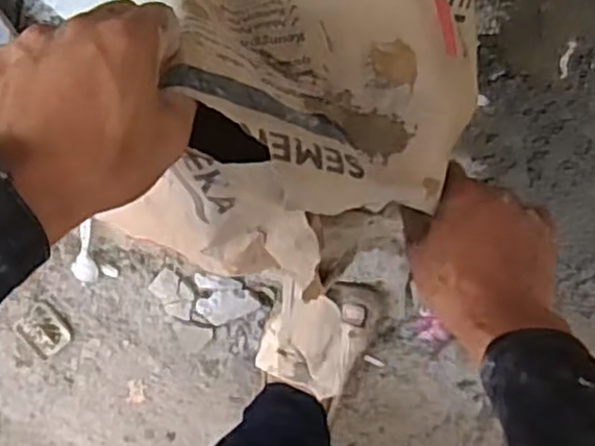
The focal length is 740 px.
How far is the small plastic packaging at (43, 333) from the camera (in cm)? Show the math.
Edges: (26, 309), (63, 349)
True size ≈ 7.5 cm
Size in the image = √((63 - 26)² + (349 - 309)²) = 54 px
Distance = focal length × true size / size in the image = 740 × 7.5 / 54 = 102.8 cm
